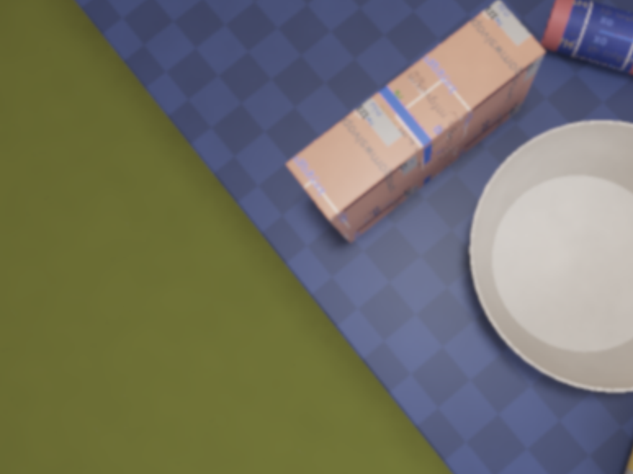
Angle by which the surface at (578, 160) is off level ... 71°
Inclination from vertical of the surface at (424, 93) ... 90°
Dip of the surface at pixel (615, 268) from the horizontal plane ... 0°
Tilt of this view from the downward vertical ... 10°
